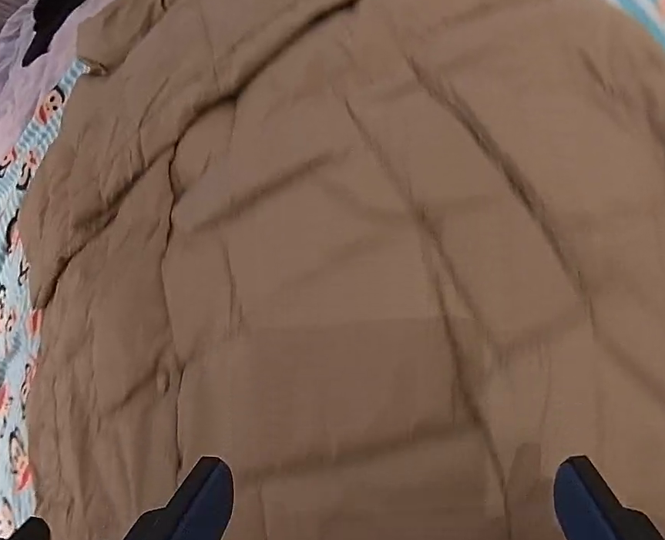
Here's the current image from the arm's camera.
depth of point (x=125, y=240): 331 millimetres.
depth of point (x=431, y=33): 209 millimetres.
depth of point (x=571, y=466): 89 millimetres.
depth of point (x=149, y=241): 303 millimetres.
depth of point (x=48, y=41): 843 millimetres.
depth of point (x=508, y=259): 154 millimetres.
